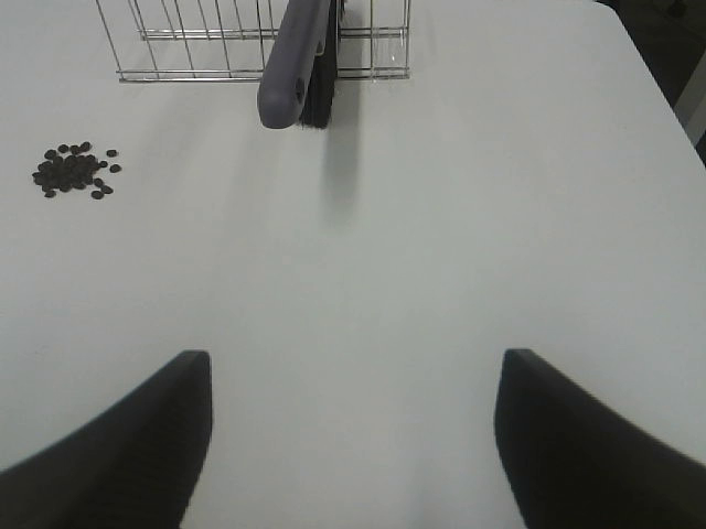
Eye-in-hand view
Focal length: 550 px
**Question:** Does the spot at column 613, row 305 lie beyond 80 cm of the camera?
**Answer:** No

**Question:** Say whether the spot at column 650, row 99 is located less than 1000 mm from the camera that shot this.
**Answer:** Yes

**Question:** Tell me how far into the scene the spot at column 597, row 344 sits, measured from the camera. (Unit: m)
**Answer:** The spot at column 597, row 344 sits about 0.387 m away.

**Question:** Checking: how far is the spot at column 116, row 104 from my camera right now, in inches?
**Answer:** 21.9 in from the camera.

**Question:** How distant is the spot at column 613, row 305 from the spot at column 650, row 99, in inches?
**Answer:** roughly 10.4 in

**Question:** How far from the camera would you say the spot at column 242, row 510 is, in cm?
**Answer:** The depth is 32.2 cm.

